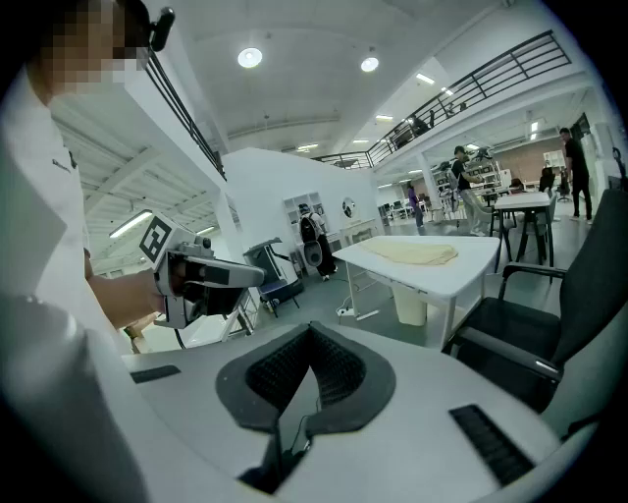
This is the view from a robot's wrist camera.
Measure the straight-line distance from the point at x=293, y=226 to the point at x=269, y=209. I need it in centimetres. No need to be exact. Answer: 74 centimetres.
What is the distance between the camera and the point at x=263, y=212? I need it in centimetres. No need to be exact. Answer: 350 centimetres.
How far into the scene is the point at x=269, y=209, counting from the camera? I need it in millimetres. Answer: 3527 millimetres.
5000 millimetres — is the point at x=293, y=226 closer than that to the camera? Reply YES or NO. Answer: YES.
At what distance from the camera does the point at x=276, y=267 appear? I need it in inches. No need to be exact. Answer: 97 inches.
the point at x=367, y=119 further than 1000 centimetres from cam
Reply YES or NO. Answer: NO.
